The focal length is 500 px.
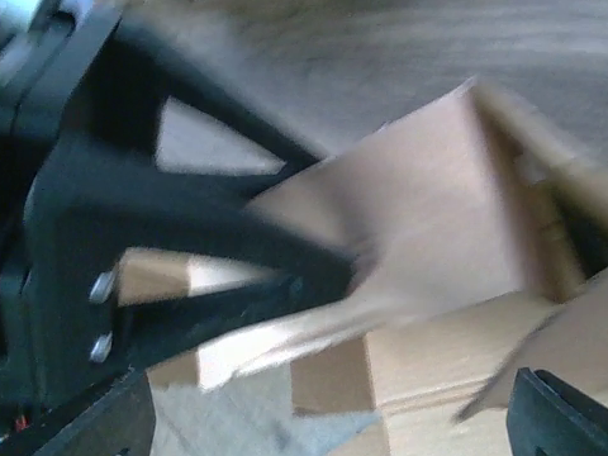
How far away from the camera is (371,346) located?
0.241 metres

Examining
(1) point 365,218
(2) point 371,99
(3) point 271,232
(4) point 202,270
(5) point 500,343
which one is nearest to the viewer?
(3) point 271,232

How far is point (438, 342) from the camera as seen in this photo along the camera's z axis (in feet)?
0.721

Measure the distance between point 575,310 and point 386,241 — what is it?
0.049m

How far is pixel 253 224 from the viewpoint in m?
0.115

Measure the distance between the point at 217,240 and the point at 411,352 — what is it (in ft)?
0.479

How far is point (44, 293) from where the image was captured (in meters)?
0.098

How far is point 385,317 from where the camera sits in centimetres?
12.9

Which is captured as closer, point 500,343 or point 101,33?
point 101,33

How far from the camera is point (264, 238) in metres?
0.117

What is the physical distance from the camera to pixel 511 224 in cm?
11.4

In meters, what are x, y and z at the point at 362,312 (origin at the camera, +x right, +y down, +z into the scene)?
(0.016, 0.023, 0.134)

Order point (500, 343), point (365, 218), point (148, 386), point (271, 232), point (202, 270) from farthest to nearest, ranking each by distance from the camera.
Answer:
point (500, 343) → point (202, 270) → point (365, 218) → point (271, 232) → point (148, 386)

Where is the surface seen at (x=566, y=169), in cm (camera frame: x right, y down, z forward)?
(6.2, -1.4, 11.4)

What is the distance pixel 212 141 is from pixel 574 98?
26.0 cm

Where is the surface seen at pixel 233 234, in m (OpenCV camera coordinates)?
(-0.016, 0.002, 0.112)

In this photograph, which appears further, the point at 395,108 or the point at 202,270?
the point at 395,108

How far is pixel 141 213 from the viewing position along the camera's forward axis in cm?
9.8

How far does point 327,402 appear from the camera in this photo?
21.4 cm

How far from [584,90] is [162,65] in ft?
0.580

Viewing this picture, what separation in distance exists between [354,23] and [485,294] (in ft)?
0.847

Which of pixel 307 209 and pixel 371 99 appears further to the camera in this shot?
pixel 371 99

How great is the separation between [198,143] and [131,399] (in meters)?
0.332
